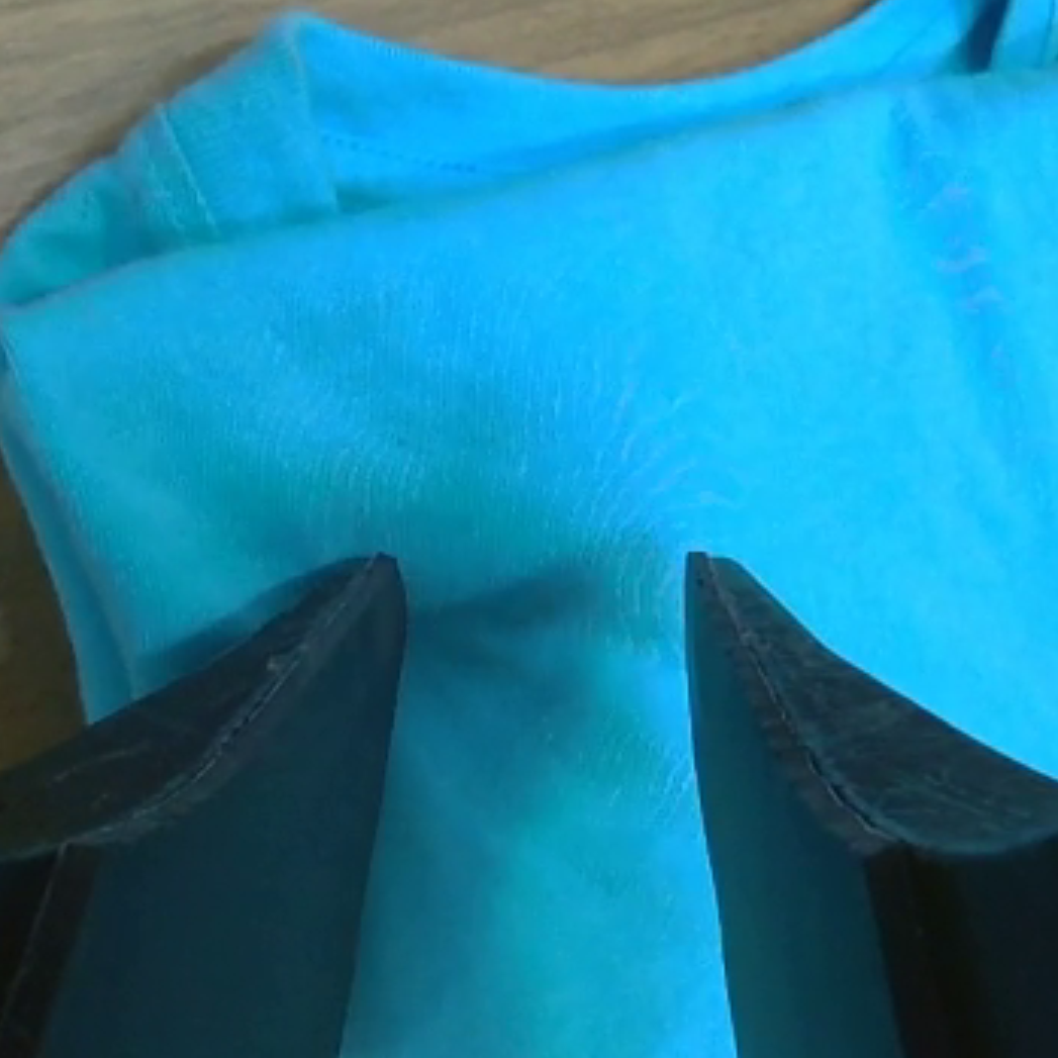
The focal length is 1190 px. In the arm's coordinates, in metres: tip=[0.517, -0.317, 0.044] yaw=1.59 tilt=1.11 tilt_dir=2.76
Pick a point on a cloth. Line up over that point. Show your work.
Cloth: pixel (892, 316)
Going straight down, the gripper lands at: (500, 575)
Gap right in the picture ≈ 0.079 m
Gap up in the picture ≈ 0.042 m
Picture right, in the arm's axes = (cos(yaw), sin(yaw)) = (cos(1.59), sin(1.59)) = (-0.019, 1.000)
Picture up, in the arm's axes = (-sin(yaw), cos(yaw)) = (-1.000, -0.019)
Move = gap right · picture right + gap up · picture up = 0.079 · (-0.019, 1.000) + 0.042 · (-1.000, -0.019) = (-0.044, 0.078) m
Goal = tip + move = (0.517, -0.317) + (-0.044, 0.078) = (0.473, -0.239) m
Length of the move = √((-0.044)² + 0.078²) = 0.090 m
Lined up to begin with (within 0.02 m)? 0.090 ≥ 0.02, so no
